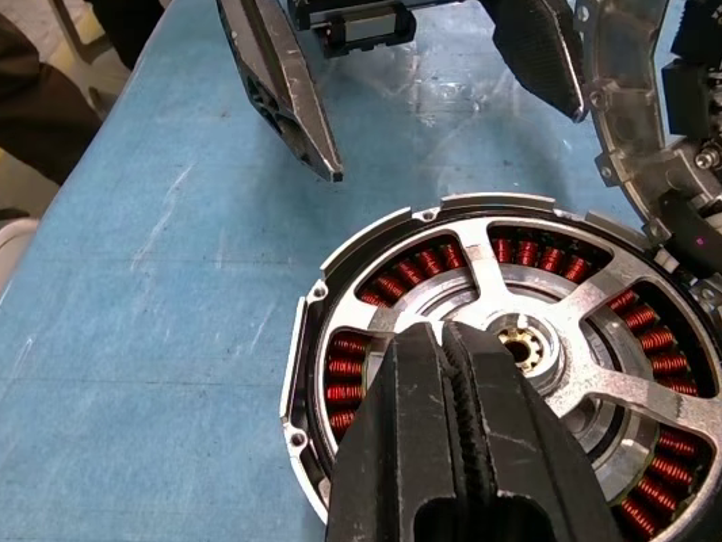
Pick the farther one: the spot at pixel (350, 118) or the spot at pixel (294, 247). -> the spot at pixel (350, 118)
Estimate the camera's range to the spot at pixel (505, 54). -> about 17.6 cm
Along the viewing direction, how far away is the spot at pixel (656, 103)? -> about 10.4 cm
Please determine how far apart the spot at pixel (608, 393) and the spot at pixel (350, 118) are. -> about 14.3 cm
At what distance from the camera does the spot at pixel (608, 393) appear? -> about 9.8 cm
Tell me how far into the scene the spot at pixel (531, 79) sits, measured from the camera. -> about 16.6 cm
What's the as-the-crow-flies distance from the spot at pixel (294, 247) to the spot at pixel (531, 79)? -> about 9.0 cm
